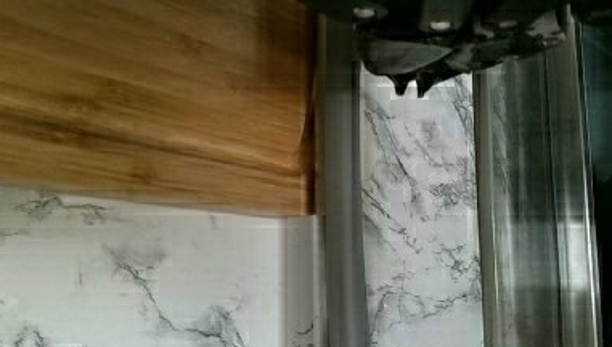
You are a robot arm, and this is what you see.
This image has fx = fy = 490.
> i need the depth for pixel <206, 151>
Measure in cm.
16.4 cm
> Could you estimate how far pixel <76, 232> is from the camera in cm?
15.5 cm
> how far past pixel <410, 289> is pixel <561, 129>, depth-wise
Measure in cm.
4.4 cm
> Pixel <595, 320> further away than pixel <238, 198>?
Yep
> Depth reading at pixel <150, 92> in cm?
15.3 cm
> Q: distance between pixel <595, 320> and pixel <561, 129> in cm?
11.4 cm
